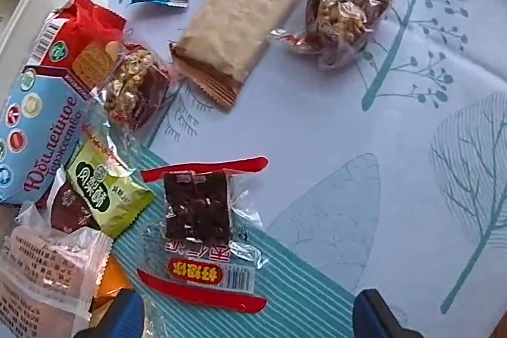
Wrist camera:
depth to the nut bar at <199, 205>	20.2 centimeters
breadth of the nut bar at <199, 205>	3.7 centimeters
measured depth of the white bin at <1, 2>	33.7 centimeters
